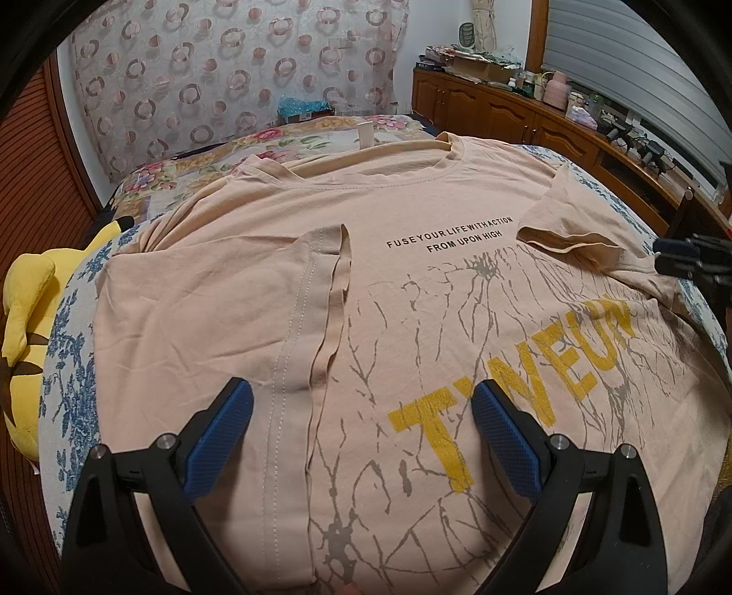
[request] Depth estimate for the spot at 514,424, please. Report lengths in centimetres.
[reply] 7.8 cm, roughly.
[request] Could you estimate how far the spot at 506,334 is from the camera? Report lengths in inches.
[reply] The spot at 506,334 sits about 5.1 in away.
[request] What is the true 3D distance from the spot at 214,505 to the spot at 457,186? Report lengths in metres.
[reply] Approximately 0.266 m.
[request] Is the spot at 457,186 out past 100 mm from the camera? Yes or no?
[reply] Yes.
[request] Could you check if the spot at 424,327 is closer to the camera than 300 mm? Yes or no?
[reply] Yes.
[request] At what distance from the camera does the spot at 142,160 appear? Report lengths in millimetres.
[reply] It's 1246 mm away.
